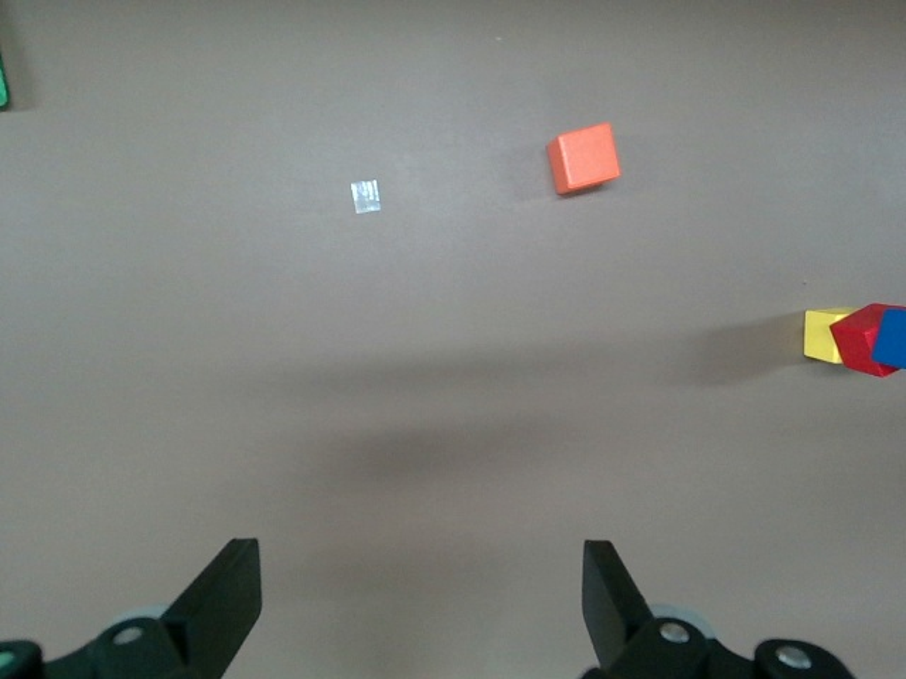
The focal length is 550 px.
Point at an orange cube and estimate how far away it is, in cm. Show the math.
Pixel: (583, 154)
Edge pixels: (576, 131), (590, 185)
Size in the image = √((590 − 576)² + (185 − 131)²) = 56 px
Real size ≈ 5.0 cm
Distance from the camera = focal length × real size / size in the image = 550 × 5.0 / 56 = 49.1 cm
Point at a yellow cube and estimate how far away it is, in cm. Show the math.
Pixel: (818, 345)
Edge pixels: (830, 309), (830, 362)
Size in the image = 362 − 309 = 53 px
Real size ≈ 5.5 cm
Distance from the camera = focal length × real size / size in the image = 550 × 5.5 / 53 = 57.1 cm
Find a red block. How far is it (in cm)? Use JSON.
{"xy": [857, 331], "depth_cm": 50.5}
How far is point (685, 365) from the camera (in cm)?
58.5
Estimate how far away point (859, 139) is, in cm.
55.5
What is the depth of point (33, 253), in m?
0.535
